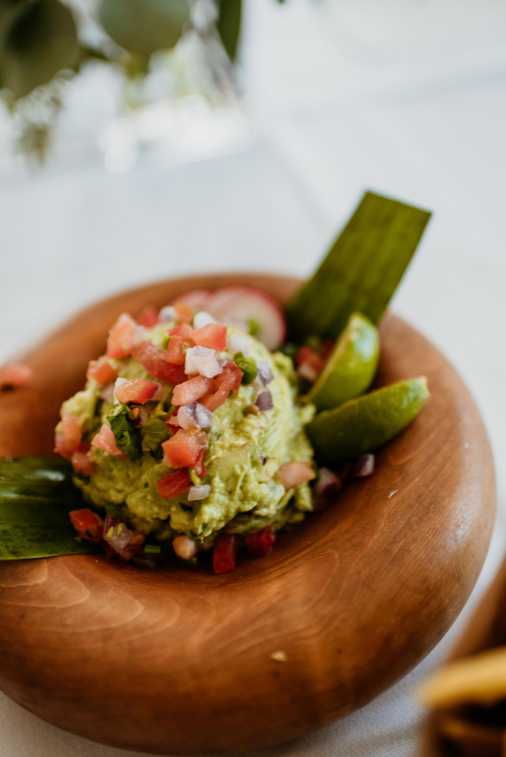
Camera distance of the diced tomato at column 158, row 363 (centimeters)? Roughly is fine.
It's roughly 27 centimeters from the lens.
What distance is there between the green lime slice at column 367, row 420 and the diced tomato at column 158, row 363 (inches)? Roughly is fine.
About 3 inches, straight-line.
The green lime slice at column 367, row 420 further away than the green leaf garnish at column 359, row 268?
No.
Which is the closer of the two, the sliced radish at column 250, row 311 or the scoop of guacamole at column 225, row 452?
The scoop of guacamole is closer.
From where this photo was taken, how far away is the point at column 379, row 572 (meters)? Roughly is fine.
Looks like 0.23 meters.
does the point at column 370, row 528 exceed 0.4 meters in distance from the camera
No.
